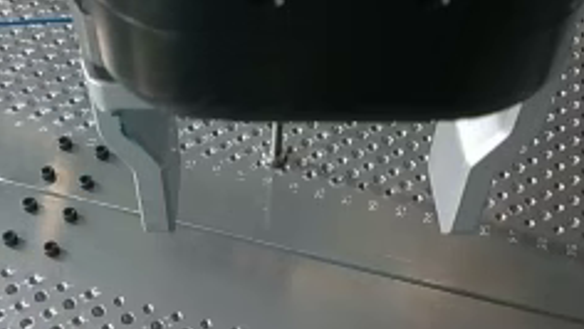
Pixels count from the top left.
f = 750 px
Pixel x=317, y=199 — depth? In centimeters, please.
about 55 centimeters

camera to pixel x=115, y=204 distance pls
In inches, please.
about 21 inches

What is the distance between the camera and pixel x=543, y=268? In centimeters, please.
about 53 centimeters

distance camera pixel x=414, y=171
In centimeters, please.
about 58 centimeters

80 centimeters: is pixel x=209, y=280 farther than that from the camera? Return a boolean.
false

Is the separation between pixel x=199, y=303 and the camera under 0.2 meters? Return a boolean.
false

